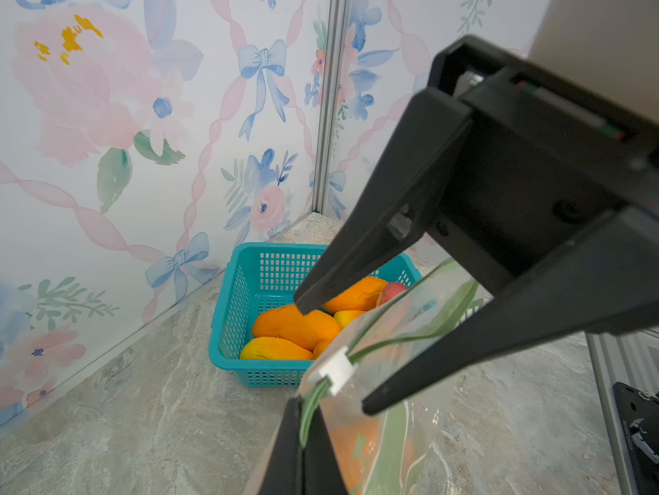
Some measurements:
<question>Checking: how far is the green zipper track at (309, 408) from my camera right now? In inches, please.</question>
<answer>Approximately 3.2 in</answer>
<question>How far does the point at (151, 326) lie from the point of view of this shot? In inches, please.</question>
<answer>Approximately 19.3 in</answer>
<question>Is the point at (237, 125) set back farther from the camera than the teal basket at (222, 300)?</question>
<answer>Yes</answer>
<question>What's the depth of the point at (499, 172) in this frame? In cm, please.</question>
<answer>Approximately 9.5 cm</answer>
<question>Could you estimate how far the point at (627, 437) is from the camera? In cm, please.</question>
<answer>Approximately 45.2 cm</answer>
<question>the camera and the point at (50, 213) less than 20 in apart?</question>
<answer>Yes</answer>
